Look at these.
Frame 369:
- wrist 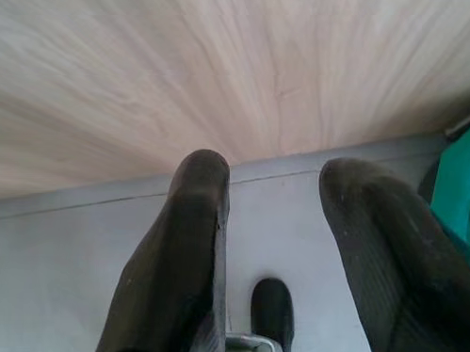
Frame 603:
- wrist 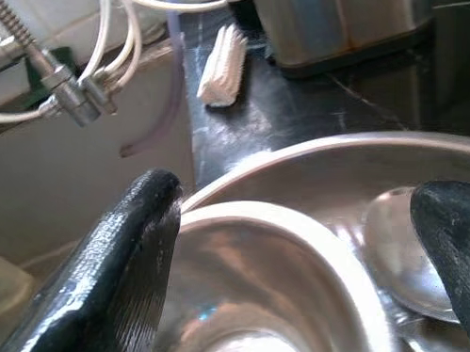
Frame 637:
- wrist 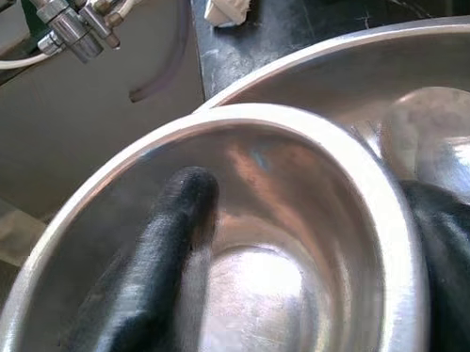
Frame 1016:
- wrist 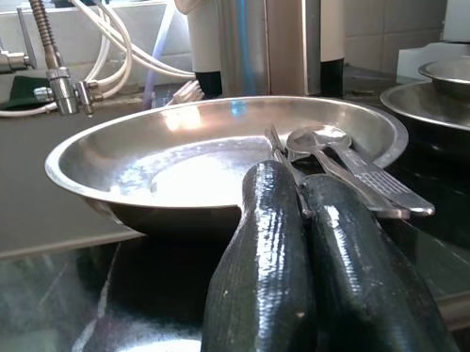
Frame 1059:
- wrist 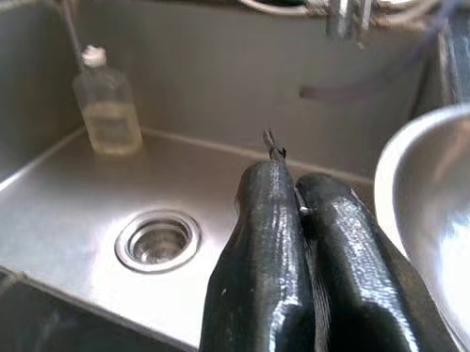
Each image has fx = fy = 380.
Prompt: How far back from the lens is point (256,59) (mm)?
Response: 501

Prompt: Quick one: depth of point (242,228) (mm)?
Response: 67

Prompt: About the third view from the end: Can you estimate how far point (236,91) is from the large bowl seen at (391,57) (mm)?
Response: 60

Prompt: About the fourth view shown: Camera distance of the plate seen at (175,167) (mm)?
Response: 248

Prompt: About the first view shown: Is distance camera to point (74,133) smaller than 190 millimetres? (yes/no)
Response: no

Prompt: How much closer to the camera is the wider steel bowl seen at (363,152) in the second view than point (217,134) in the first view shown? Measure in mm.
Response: 250

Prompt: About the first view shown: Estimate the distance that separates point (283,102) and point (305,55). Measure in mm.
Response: 87

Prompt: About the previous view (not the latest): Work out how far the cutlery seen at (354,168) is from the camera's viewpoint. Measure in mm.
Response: 161

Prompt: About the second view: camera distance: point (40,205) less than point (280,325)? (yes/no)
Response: no

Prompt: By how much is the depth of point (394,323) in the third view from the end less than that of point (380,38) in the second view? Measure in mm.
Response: 182

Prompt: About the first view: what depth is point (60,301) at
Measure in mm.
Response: 728

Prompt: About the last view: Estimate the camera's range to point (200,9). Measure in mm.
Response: 494

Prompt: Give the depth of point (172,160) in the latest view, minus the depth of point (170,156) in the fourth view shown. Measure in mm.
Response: 336

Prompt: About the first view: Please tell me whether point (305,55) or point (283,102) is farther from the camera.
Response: point (283,102)

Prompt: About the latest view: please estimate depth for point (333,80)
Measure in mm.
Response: 473

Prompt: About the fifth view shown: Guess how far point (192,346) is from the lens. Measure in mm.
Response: 373

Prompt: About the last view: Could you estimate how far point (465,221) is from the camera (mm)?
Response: 152

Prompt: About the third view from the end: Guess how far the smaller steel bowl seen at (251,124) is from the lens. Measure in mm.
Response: 110

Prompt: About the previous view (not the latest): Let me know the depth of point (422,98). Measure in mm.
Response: 261

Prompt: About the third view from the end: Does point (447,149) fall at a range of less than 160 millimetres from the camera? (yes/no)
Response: yes

